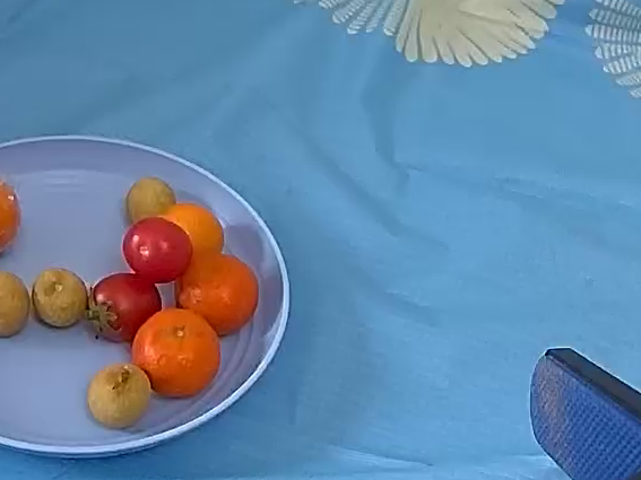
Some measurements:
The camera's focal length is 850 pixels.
width (the orange at (175, 345)) (mm) ... 33
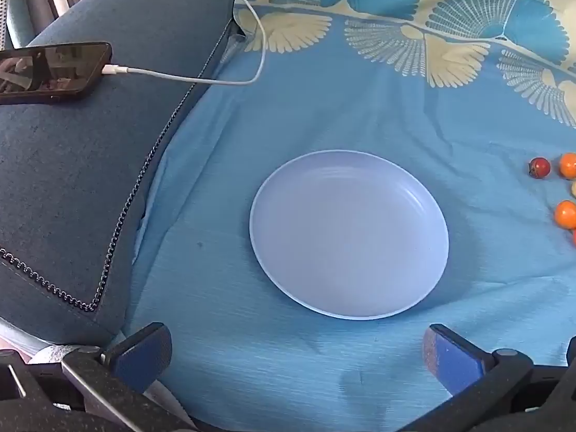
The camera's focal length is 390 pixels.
width (the plate at (346, 231)) (mm) ... 195
